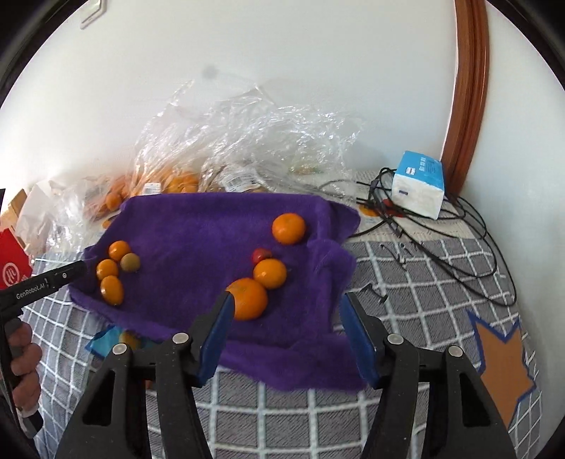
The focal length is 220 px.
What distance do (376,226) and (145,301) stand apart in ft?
1.04

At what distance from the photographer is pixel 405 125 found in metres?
0.36

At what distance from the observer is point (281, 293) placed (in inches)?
8.64

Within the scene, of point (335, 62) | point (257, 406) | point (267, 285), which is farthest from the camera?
point (335, 62)

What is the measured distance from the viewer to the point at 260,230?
284 millimetres

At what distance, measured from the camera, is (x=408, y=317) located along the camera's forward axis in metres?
0.19

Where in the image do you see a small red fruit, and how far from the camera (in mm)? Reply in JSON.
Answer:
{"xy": [261, 254], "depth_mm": 234}

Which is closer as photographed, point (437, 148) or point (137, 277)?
point (137, 277)

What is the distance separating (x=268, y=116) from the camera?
1.017 ft

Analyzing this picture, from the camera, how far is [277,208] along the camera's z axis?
0.29m

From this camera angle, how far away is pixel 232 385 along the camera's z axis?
0.518 feet

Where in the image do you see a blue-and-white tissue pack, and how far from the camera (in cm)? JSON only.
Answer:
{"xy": [418, 184], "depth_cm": 28.0}

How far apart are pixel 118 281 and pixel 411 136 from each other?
575mm

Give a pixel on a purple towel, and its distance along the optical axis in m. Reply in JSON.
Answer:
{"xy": [212, 230], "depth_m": 0.290}

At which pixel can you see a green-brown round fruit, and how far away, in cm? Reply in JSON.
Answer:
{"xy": [130, 262], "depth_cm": 23.0}

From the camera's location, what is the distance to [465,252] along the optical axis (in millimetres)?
246

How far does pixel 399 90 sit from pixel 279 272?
16.13 inches

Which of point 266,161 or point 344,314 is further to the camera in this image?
point 266,161

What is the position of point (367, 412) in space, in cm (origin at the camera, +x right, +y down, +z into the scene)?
(6.7, 14.4, 13.1)

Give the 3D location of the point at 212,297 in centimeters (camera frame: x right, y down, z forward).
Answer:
(-7.9, 6.0, 21.7)

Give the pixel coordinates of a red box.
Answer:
(12, 268)

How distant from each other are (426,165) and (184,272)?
41.6 cm
